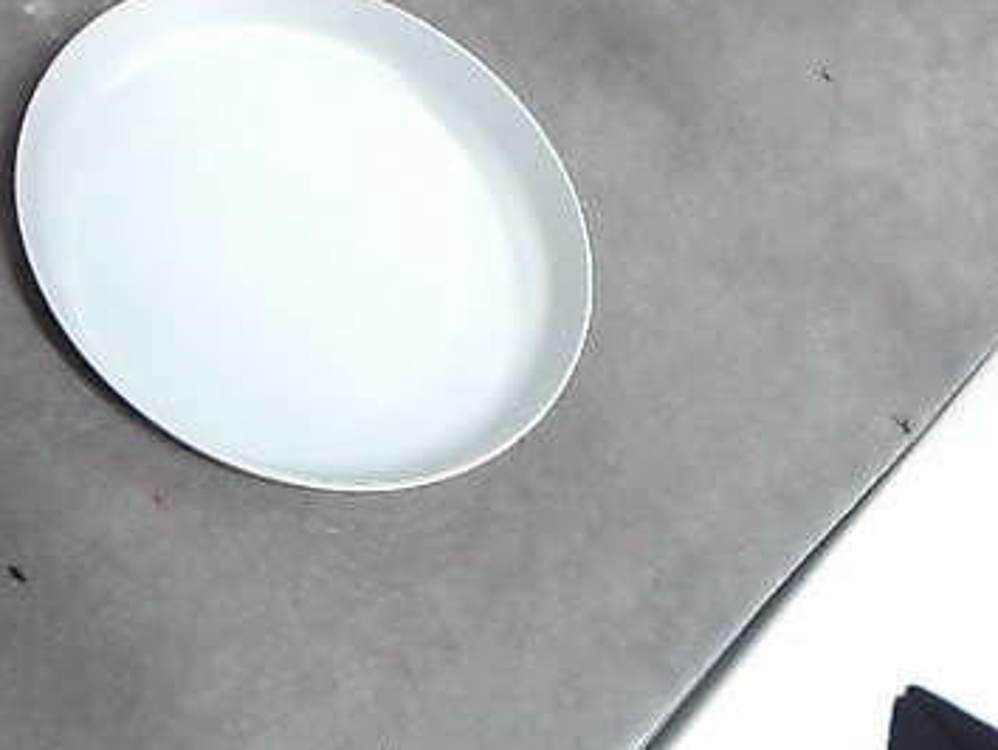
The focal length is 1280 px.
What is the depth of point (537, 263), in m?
0.441
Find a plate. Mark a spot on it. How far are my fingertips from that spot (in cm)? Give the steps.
Where the fingertips would meet: pixel (431, 729), depth: about 12.3 cm
Plate: pixel (303, 224), depth: about 41.7 cm
Forward = object depth - fingertip depth = 41.7 - 12.3 = 29.4 cm
Right of the fingertips: about -4.0 cm
Down from the fingertips: about -9.4 cm
Total distance = sqrt(forward^2 + right^2 + down^2) = sqrt(29.4^2 + (-4.0)^2 + (-9.4)^2) = 31.1 cm
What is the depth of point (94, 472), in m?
0.362
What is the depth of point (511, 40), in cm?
49.1
